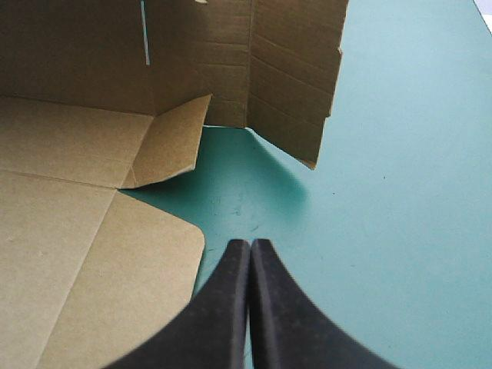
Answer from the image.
> Teleop check: in the wrist view, should I jog up or down to line up with the box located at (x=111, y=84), and how far?
Up: 1.4 cm
> Report the depth value at the box.
Options: 15.5 cm | 9.8 cm | 39.0 cm | 24.6 cm
39.0 cm
> Which side of the fingers is the box on, and how far over?
Options: left: 13.8 cm | right: 13.8 cm
left: 13.8 cm
